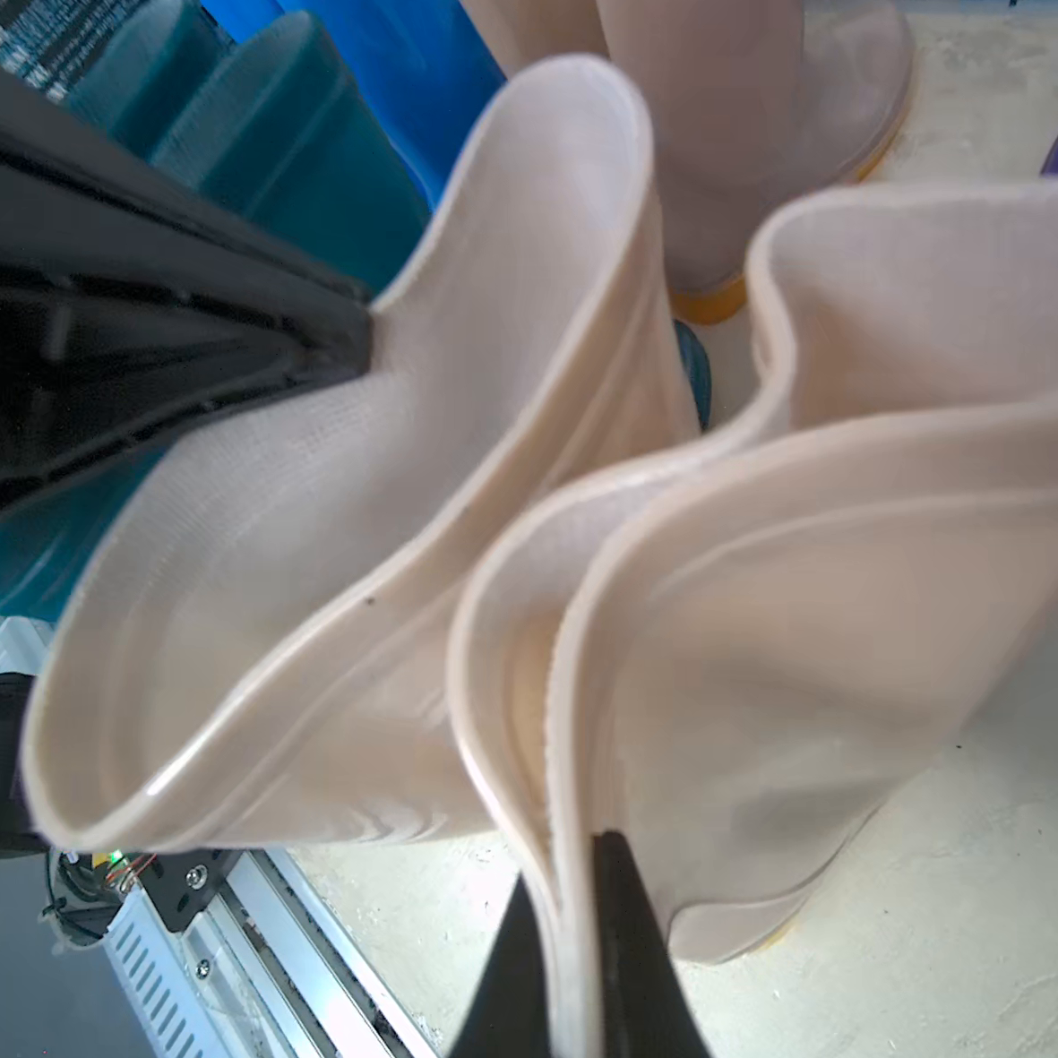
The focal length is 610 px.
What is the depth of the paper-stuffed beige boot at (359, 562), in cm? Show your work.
True span: about 16.8 cm
Opposite edges: (207, 845), (621, 76)
Span in the image = sqrt((621 - 207)^2 + (845 - 76)^2) = 873 px
Distance from the camera = focal length * true span / span in the image = 610 * 16.8 / 873 = 11.7 cm
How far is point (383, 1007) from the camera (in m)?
0.340
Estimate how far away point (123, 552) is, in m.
0.141
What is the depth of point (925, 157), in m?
0.407
